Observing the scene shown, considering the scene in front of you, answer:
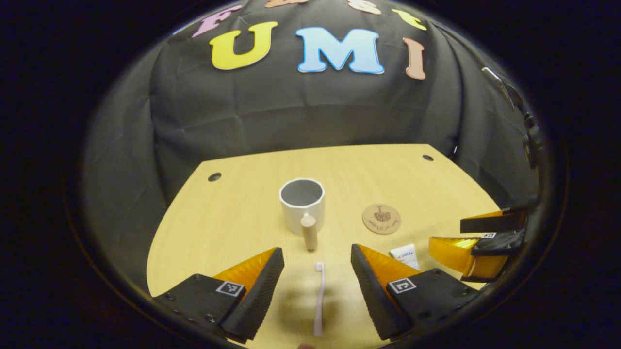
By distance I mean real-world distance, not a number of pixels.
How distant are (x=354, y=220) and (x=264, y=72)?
717 millimetres

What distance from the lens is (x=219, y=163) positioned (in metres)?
0.630

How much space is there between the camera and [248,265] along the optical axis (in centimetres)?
9.6

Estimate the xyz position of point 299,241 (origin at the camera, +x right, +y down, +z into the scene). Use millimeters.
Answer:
(-21, 152, 300)

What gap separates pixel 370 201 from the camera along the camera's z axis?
1.260ft

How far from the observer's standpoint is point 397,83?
0.487 metres

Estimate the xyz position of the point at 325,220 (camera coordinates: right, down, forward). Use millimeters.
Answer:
(37, 112, 345)

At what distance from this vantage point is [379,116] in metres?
0.654

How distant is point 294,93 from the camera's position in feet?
1.907

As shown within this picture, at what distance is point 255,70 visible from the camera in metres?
0.488

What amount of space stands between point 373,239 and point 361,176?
25.2cm

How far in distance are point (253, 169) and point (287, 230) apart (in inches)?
12.97

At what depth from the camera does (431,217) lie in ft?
0.994

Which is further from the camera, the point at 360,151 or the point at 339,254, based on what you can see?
the point at 360,151

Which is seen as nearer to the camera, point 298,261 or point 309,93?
point 298,261

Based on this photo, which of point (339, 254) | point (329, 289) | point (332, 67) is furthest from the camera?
point (332, 67)

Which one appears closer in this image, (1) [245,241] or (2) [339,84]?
(1) [245,241]

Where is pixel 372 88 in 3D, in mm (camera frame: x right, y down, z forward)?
(290, -462, 559)

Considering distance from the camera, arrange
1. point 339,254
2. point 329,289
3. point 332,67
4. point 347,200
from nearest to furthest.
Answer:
point 329,289
point 339,254
point 347,200
point 332,67

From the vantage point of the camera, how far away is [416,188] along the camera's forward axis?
40.3cm

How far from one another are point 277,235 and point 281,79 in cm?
66.1

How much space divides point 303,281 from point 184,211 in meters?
0.434

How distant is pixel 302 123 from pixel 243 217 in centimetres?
52.3
